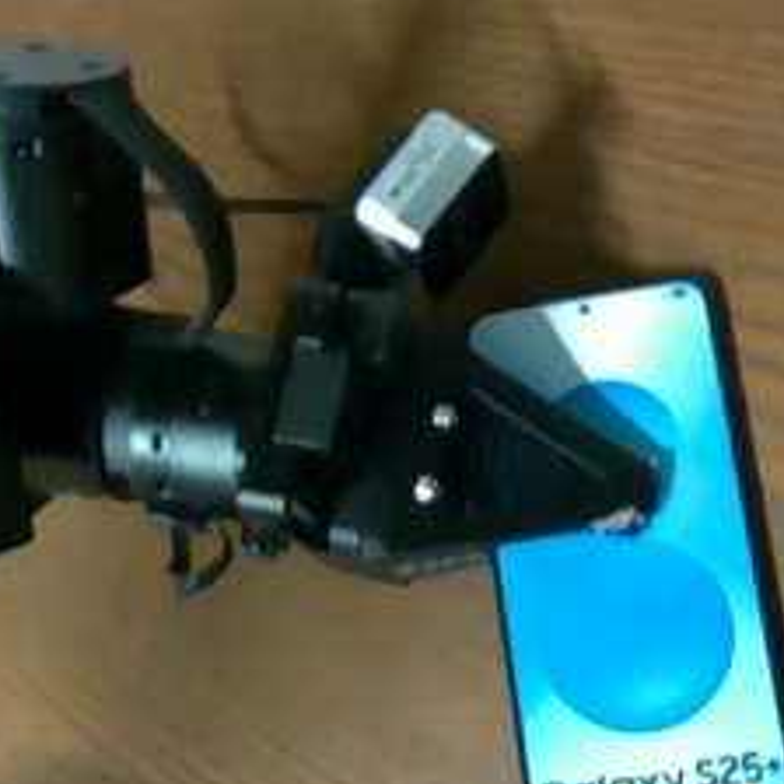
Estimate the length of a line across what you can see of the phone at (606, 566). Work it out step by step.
True size ≈ 8.1 cm
Edge pixels: (498, 584), (767, 540)
Apparent size = √((767 - 498)² + (584 - 540)²) = 273 px
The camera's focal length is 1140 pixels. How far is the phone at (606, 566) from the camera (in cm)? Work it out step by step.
Distance = focal length · true size / apparent size = 1140 · 8.1 / 273 = 33.8 cm
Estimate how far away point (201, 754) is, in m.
0.445
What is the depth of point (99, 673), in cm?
48.2
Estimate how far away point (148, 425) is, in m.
0.311
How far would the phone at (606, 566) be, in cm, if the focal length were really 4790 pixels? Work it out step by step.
Distance = focal length · true size / apparent size = 4790 · 8.1 / 273 = 142.1 cm
